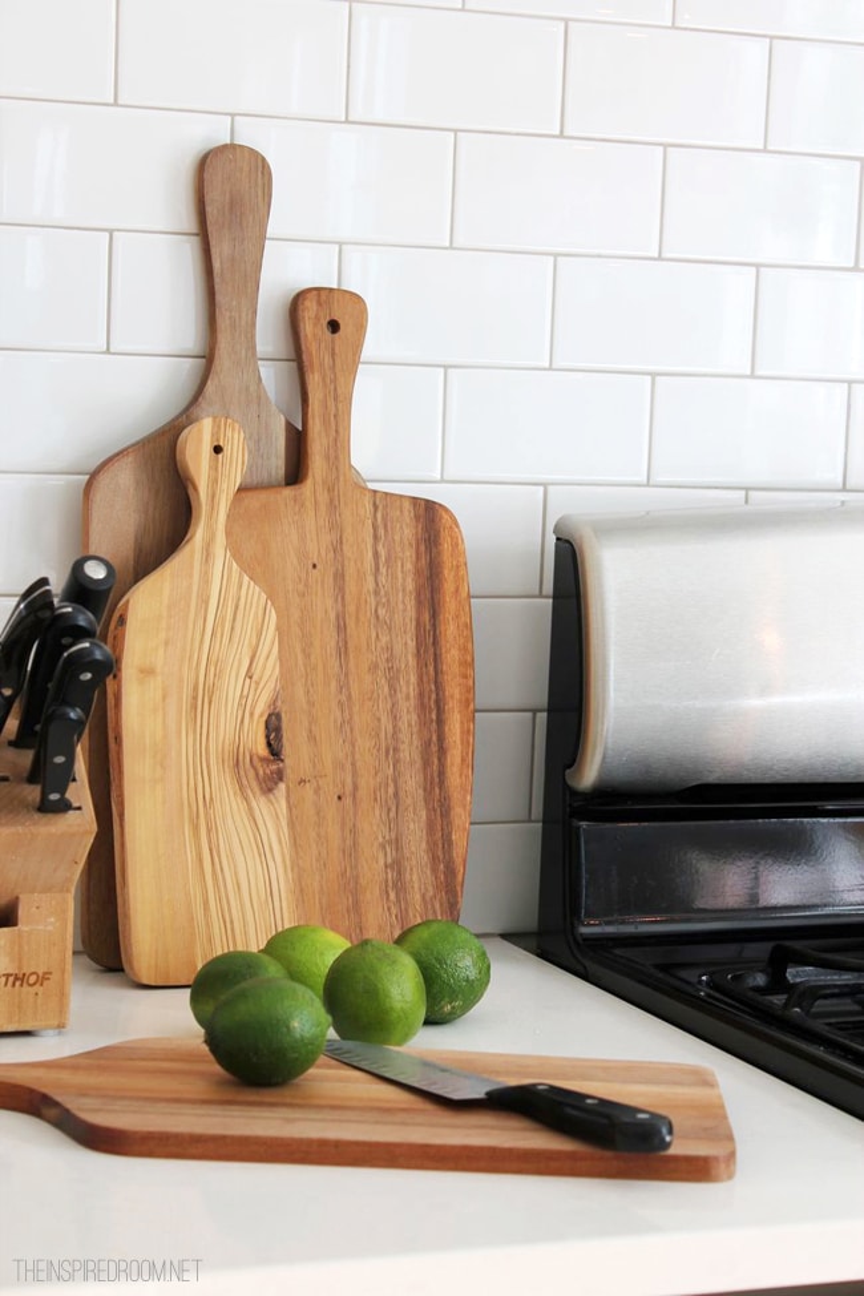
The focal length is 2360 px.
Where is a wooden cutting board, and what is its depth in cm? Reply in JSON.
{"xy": [154, 483], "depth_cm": 148.0}
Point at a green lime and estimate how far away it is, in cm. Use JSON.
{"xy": [267, 1030], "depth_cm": 116.0}
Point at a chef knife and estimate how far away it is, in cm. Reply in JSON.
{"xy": [516, 1098], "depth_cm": 114.9}
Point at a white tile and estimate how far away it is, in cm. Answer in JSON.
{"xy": [356, 181], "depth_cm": 153.1}
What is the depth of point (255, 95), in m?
1.506
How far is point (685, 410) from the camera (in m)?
1.616
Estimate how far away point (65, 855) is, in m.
1.279
